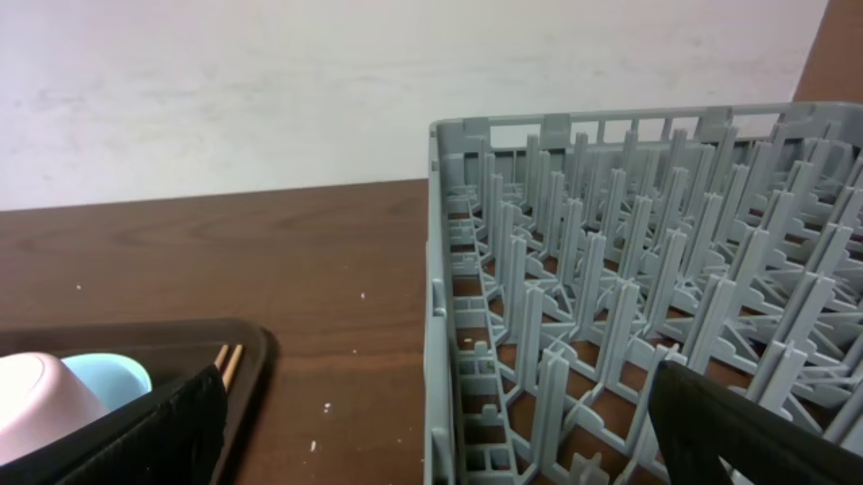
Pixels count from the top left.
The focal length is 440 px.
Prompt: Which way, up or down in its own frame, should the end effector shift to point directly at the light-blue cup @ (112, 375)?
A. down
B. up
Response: A

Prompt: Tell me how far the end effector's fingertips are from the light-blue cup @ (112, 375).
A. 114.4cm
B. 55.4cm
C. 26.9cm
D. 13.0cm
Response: C

